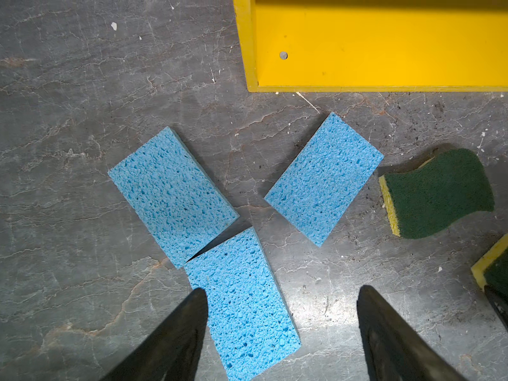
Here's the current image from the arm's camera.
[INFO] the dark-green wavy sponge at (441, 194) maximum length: 11.5 cm
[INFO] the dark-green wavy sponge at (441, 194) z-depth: 22.9 cm
